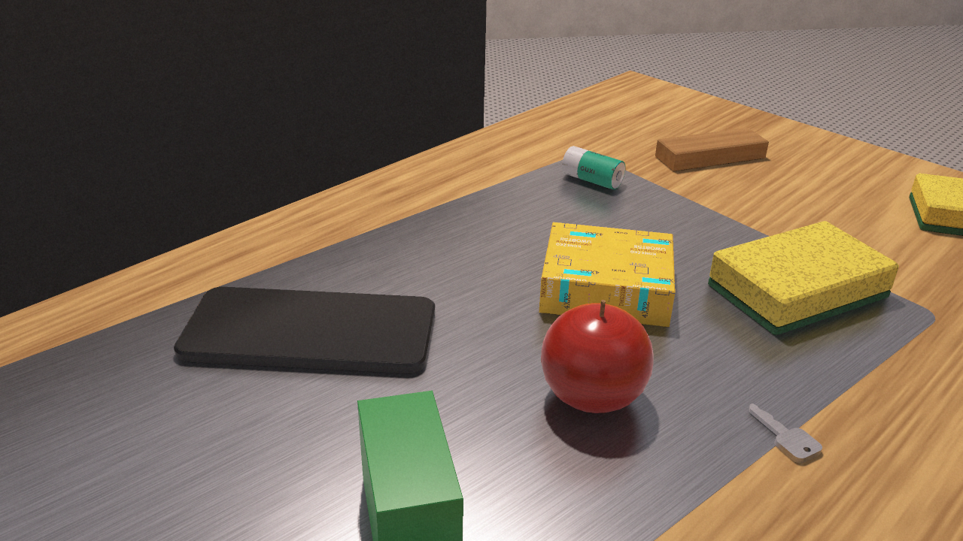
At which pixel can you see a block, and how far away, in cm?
(408, 470), 39.0 cm

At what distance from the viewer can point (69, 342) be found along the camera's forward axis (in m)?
0.55

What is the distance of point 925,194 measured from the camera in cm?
70.7

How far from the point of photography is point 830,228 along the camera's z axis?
644 mm

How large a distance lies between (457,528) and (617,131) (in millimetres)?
558

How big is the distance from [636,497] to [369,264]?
0.28 metres

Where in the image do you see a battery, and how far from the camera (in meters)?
[593,167], 0.745 meters

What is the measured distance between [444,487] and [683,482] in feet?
0.49

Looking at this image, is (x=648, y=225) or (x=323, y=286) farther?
(x=648, y=225)

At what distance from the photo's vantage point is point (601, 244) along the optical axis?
2.017 feet

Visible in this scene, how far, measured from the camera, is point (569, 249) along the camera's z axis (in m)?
0.61

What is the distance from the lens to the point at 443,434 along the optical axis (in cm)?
41.0

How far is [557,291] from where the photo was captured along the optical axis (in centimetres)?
58.0

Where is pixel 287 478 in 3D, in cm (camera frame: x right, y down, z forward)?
(-10.3, 11.1, 45.9)

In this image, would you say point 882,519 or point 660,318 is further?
point 660,318

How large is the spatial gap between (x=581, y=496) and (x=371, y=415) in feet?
0.40

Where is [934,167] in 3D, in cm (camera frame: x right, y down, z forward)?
(42.3, -9.6, 80.5)

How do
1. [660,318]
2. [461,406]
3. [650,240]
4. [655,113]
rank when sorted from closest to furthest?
1. [461,406]
2. [660,318]
3. [650,240]
4. [655,113]

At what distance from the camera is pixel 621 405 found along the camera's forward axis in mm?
487
